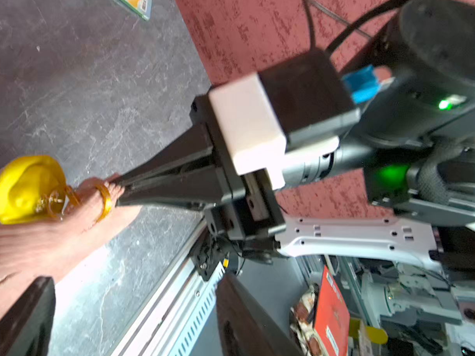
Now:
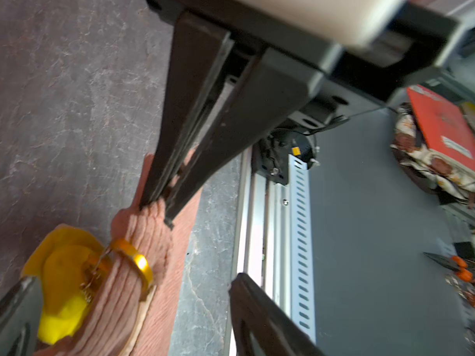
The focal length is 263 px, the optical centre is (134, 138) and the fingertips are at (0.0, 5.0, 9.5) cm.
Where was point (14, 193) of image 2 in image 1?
[28, 150]
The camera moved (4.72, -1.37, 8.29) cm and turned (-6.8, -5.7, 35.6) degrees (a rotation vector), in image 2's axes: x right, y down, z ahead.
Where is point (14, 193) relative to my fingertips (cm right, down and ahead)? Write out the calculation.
Match in image 1: (28, 150)
Lens distortion: small
With the camera's turn undone = (28, 150) rotated by (6.8, 5.7, -35.6) degrees = (73, 170)
Disparity in x = 73 − 14 = 59 px
Pixels from centre = 73 − 134 = -61 px
Depth = (focal length × move right − pixels from centre × move ahead) / disparity = (263 × 4.72 − (-61) × 8.29) / 59 = (1241.36 − (-505.69)) / 59 = 1747.05 / 59 = 29.6 cm
Right of the camera ≈ -13.5 cm
Down from the camera ≈ 5.8 cm
Offset = (right, down, depth) − fingertips = (-13.5, 5.8, 29.6) − (0.0, 5.0, 9.5) = (-13.5, 0.8, 20.1) cm
Between the fingers? no
